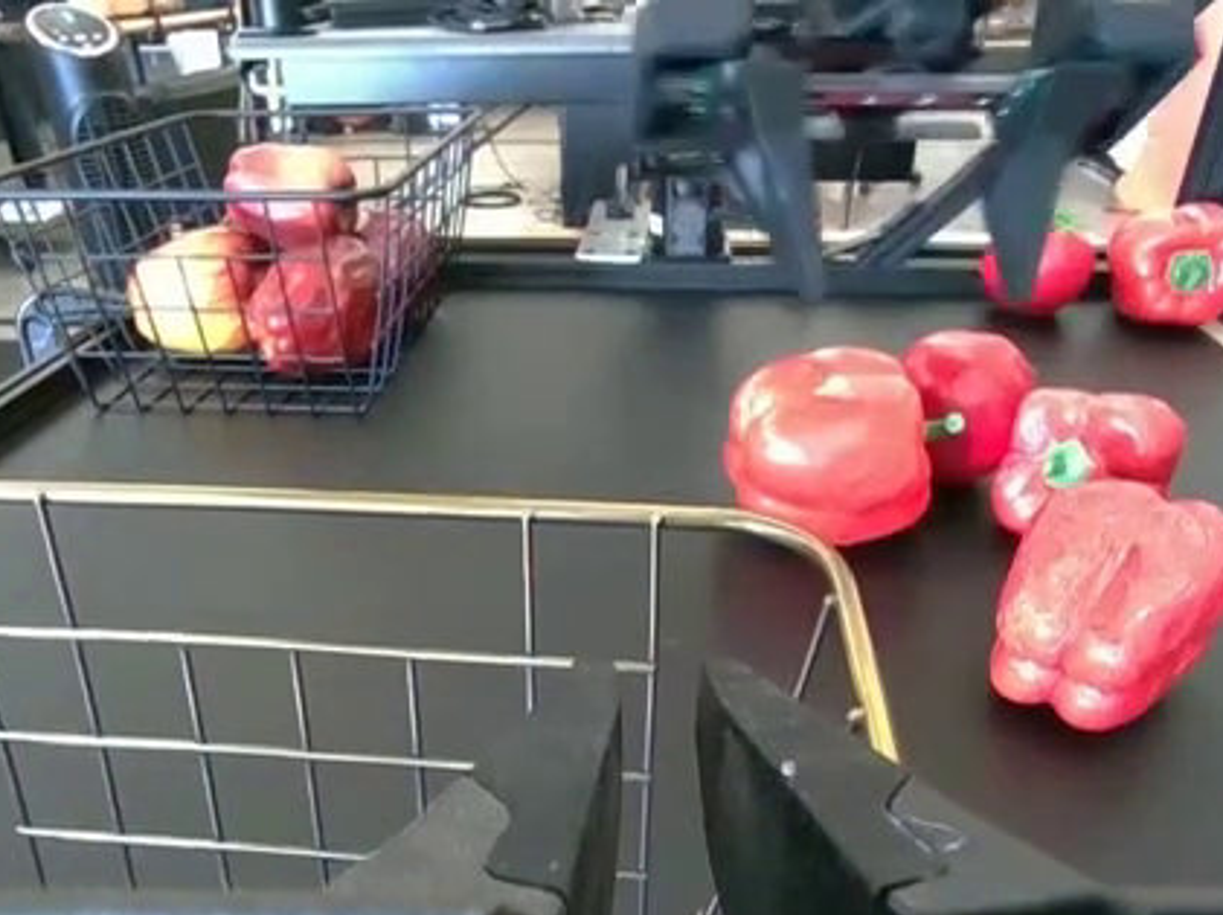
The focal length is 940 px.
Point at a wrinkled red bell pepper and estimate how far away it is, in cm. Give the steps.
Position in the image: (1183, 248)
Opposite edges: (1180, 207), (1180, 323)
Apparent size = 323 - 207 = 116 px
Physical size: about 7.8 cm
Depth = focal length * physical size / apparent size = 940 * 7.8 / 116 = 63.2 cm
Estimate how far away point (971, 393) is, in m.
0.388
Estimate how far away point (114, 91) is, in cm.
136.7
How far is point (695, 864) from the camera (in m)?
0.257
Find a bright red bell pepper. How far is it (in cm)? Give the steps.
Position in the image: (968, 373)
Opposite edges: (959, 333), (996, 467)
Apparent size = sqrt((996 - 959)^2 + (467 - 333)^2) = 139 px
Physical size: about 6.0 cm
Depth = focal length * physical size / apparent size = 940 * 6.0 / 139 = 40.6 cm
